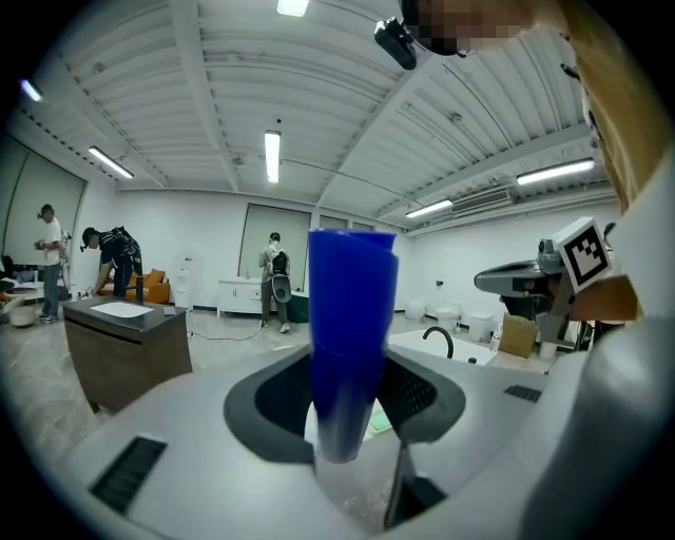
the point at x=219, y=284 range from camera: 2563 millimeters
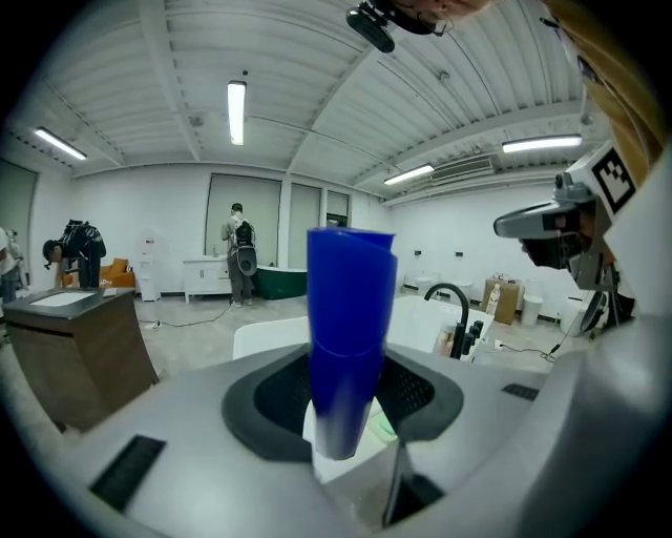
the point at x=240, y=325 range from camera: 1736 millimeters
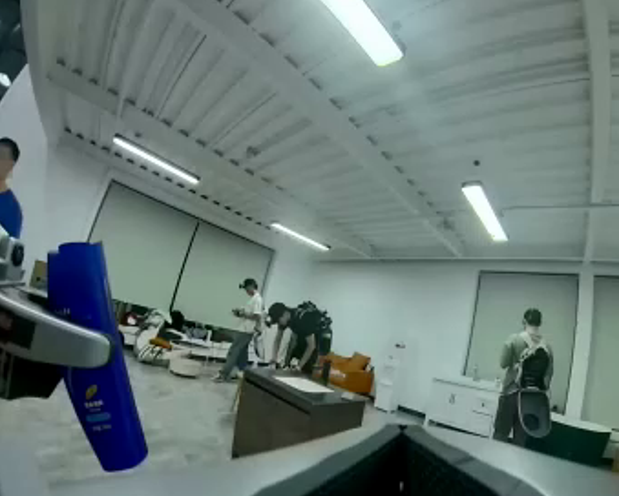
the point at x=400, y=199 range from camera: 2820 millimeters
